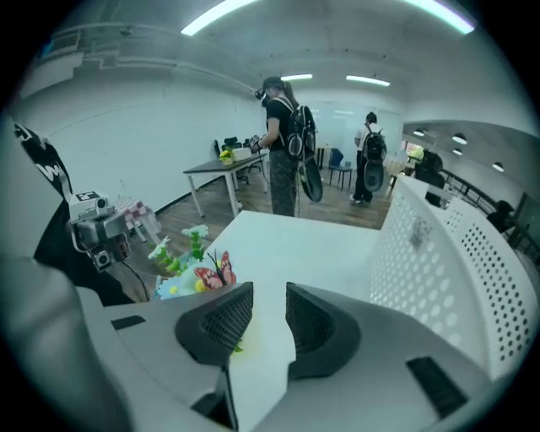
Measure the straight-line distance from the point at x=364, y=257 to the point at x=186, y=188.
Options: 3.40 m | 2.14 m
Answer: 3.40 m
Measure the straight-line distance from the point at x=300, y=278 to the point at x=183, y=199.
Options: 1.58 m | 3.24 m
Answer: 3.24 m
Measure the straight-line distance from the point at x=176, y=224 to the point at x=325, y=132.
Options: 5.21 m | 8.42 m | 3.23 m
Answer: 5.21 m
